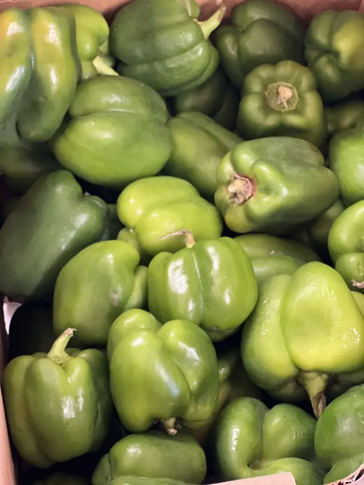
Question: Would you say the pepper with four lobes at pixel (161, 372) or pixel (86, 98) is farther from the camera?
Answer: Pixel (86, 98), I'd say.

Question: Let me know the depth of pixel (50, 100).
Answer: Roughly 682 mm.

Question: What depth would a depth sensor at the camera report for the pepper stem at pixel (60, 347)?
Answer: That's 643 mm.

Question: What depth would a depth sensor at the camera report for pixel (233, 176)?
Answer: 738 mm.

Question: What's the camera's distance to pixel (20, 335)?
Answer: Somewhere near 738 mm.

